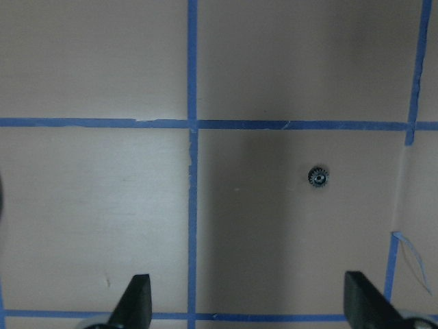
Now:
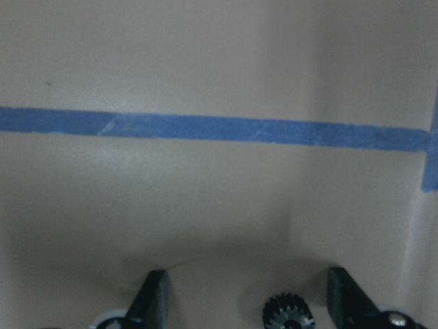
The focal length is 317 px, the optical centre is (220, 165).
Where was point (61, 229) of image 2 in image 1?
[264, 166]
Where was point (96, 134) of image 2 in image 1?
[279, 129]
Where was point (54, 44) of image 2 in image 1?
[266, 96]
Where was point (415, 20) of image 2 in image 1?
[400, 82]
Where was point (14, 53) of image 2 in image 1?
[251, 100]
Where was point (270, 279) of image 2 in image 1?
[344, 183]
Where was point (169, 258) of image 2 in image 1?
[305, 176]
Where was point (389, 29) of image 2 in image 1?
[390, 86]
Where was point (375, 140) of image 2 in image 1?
[385, 127]
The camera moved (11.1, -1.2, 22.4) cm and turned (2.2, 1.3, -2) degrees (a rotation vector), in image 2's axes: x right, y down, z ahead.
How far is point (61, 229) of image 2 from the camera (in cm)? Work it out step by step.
Same point in image 1: (264, 166)
Lens distortion: small
With the camera's turn undone = (264, 166) rotated by (-2.2, -1.3, 2) degrees = (256, 180)
Disparity in x = 256 - 61 = 195 px
Pixels from centre = 256 - 220 = 36 px
Depth = (focal length · move right - pixels from centre · move ahead) / disparity = (317 · 11.1 - 36 · 22.4) / 195 = (3518.7 - 806.4) / 195 = 2712.3 / 195 = 13.9 cm
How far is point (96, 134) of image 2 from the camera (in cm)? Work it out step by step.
Same point in image 1: (279, 129)
Lens distortion: small
With the camera's turn undone = (279, 129) rotated by (-2.2, -1.3, 2) degrees = (272, 143)
Disparity in x = 272 - 96 = 176 px
Pixels from centre = 272 - 220 = 52 px
Depth = (focal length · move right - pixels from centre · move ahead) / disparity = (317 · 11.1 - 52 · 22.4) / 176 = (3518.7 - 1164.8) / 176 = 2353.9 / 176 = 13.4 cm
